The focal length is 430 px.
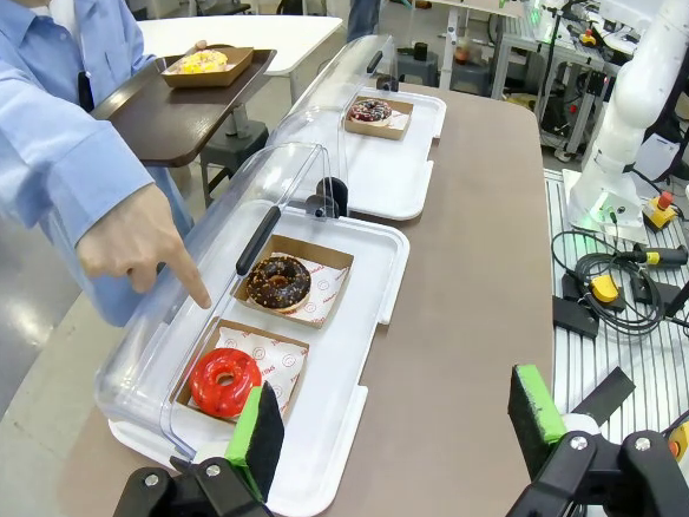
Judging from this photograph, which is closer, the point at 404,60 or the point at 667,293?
the point at 667,293

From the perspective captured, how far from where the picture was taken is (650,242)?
0.90m

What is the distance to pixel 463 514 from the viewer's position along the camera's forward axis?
42.4 centimetres

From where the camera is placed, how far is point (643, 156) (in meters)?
1.87

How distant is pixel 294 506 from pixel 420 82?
2.55m

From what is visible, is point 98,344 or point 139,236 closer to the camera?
point 139,236

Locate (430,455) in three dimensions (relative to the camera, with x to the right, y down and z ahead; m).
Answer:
(0.103, 0.238, 0.474)

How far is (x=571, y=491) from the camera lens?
0.07 m

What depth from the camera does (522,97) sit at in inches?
103.94

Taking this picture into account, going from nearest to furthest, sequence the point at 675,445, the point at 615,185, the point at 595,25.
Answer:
the point at 675,445 → the point at 615,185 → the point at 595,25

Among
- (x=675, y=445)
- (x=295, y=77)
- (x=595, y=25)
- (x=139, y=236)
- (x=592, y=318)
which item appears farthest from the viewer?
(x=595, y=25)

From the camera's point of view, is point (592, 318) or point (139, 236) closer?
point (139, 236)

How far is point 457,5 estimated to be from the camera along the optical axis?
188.5cm

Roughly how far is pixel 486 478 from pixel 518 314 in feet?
0.85

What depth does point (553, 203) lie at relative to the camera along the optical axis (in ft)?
3.30

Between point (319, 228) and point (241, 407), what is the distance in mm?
326

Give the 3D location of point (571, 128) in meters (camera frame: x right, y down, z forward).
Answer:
(1.516, -0.876, 2.496)

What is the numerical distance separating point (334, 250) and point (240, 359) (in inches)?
8.61

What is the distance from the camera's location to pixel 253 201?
492 millimetres

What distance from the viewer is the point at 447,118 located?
0.97 meters

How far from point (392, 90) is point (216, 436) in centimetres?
86.7

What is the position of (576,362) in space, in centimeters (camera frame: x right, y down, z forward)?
(43.6, 19.7, 70.8)

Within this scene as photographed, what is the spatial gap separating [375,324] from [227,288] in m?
0.24
